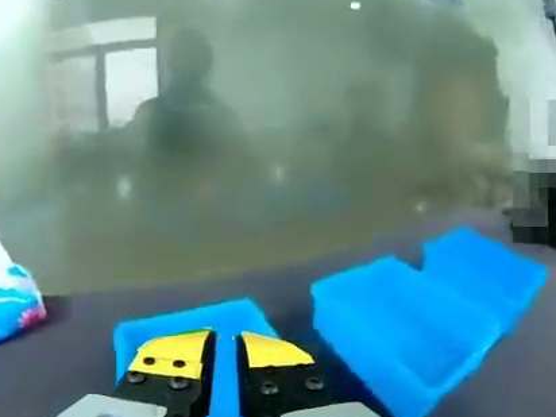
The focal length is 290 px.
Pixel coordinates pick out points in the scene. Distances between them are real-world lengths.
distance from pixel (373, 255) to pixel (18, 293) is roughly 48 cm
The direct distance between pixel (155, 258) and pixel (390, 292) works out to 29 cm.
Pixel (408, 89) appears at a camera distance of 44 cm.
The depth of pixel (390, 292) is 28 cm.
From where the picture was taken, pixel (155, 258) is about 34 cm away.
